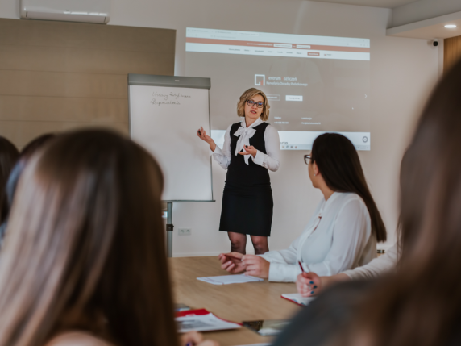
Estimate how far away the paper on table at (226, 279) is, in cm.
229.7
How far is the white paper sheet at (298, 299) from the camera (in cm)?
197.2
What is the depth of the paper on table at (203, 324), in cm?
163.0
